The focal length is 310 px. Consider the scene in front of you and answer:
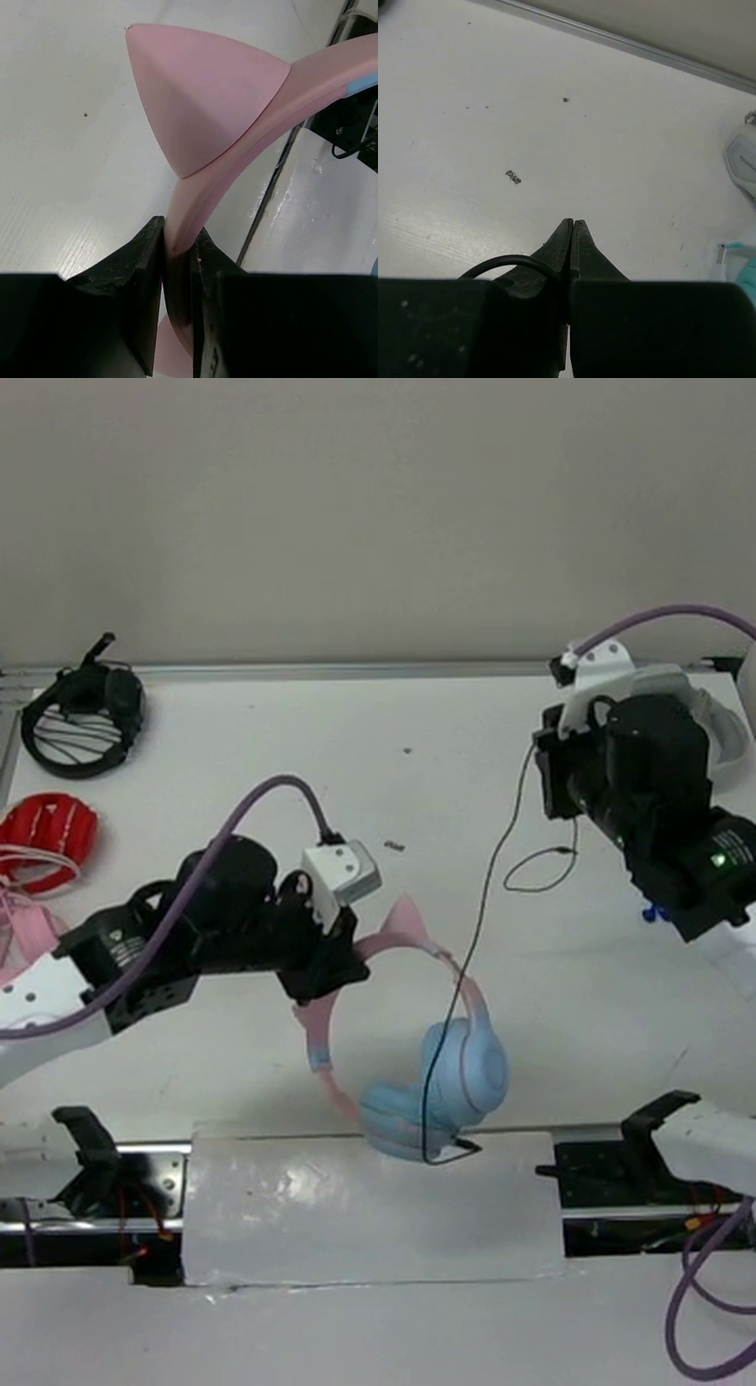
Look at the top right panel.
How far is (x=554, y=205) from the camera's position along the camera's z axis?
48.3 centimetres

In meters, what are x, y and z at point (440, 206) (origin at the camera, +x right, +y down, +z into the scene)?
(-0.191, 0.027, 0.480)

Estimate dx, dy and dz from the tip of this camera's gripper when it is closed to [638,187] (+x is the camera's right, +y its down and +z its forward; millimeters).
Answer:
(112, -20, 345)

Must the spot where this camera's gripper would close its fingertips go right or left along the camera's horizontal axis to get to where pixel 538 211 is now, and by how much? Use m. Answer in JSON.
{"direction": "left", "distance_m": 0.047}

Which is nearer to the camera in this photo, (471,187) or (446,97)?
(471,187)

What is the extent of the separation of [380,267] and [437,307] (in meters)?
0.50

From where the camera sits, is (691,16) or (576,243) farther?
(691,16)

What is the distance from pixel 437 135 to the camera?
1.702 ft

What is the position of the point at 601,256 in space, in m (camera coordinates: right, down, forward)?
(0.011, 0.021, 0.096)

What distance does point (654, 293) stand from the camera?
1.28 inches

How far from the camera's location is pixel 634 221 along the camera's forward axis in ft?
1.56

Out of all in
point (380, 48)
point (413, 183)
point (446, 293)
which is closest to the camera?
point (446, 293)

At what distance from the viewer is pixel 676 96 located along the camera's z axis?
555 millimetres

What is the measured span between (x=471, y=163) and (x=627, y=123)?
0.27 m

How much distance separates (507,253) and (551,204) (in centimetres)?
9.7

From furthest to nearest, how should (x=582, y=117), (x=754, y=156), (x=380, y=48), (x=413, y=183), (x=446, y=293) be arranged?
(x=380, y=48) > (x=582, y=117) > (x=413, y=183) > (x=754, y=156) > (x=446, y=293)

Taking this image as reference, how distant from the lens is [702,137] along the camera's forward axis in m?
0.53

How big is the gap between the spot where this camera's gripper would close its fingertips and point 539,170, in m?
0.36

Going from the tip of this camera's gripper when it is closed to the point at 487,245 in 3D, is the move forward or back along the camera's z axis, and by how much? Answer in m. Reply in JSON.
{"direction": "forward", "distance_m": 0.313}

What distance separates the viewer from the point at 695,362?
0.092 ft

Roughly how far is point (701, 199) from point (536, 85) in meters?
0.35

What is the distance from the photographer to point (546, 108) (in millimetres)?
540

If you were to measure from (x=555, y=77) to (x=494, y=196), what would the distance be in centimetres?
24.4

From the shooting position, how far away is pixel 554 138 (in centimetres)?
52.1

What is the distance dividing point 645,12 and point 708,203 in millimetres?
359

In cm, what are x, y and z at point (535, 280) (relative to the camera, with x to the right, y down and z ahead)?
(-0.8, 2.3, 7.8)
